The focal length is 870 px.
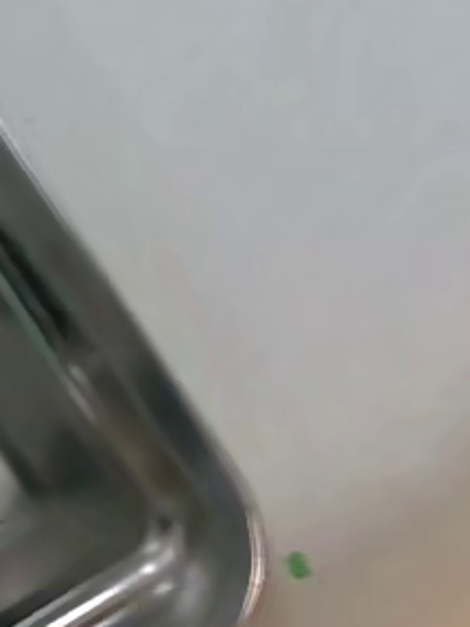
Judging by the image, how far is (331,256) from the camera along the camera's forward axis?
24.6 centimetres

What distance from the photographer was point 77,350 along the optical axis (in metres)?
0.242

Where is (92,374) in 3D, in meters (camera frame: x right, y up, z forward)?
(-0.040, -0.018, 0.243)

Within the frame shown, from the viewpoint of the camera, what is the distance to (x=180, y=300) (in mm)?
246

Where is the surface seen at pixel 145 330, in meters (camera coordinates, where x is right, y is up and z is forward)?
(-0.026, -0.005, 0.245)

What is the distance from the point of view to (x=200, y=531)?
231 mm

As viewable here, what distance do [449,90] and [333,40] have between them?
0.113 ft

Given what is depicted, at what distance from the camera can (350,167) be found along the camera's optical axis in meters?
0.246

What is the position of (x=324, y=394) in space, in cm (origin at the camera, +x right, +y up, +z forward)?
(2.5, -2.3, 24.8)

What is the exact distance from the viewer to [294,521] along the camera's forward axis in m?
0.249

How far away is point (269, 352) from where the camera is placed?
0.247 metres

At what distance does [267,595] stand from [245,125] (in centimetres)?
13.5

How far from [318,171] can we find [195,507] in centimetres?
10.0

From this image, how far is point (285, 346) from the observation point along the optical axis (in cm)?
24.7

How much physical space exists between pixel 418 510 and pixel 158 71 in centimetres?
14.4

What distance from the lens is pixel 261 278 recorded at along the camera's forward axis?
246 millimetres

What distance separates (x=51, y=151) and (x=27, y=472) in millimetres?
92

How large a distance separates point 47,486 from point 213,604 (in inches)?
2.41
